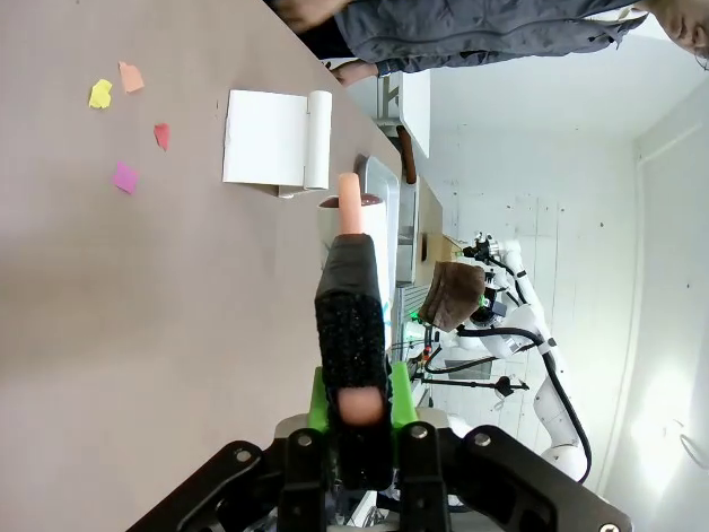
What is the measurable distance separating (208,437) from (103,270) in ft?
0.727

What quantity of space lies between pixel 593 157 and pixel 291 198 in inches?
157.11

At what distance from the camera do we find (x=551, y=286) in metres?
3.767

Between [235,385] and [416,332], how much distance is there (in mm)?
1877

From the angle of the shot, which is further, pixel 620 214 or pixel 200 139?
pixel 620 214

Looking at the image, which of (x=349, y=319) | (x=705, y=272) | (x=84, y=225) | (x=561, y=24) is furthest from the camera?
(x=705, y=272)

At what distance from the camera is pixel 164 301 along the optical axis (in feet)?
1.090

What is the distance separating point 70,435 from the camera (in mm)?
229

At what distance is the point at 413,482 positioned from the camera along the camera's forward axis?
0.278 ft

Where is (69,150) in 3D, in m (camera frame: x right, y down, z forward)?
(-0.197, -0.082, 0.227)

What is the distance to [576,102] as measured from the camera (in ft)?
9.484

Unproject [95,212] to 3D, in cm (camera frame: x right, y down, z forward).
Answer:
(-18.9, -4.1, 25.6)

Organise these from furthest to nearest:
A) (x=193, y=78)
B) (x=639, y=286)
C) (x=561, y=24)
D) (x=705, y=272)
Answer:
(x=639, y=286)
(x=705, y=272)
(x=561, y=24)
(x=193, y=78)

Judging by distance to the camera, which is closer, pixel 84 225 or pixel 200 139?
pixel 84 225

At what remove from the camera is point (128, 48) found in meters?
0.260

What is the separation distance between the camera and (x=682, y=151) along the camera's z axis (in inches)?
93.48

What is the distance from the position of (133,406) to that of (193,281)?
0.429ft

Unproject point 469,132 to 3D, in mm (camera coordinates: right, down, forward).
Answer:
(1175, -1386, 3954)

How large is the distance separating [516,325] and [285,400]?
71.9 cm

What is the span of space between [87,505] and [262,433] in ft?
0.946

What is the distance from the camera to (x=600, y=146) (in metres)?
3.479

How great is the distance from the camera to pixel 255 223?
18.53 inches

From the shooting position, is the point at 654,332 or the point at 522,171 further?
the point at 522,171
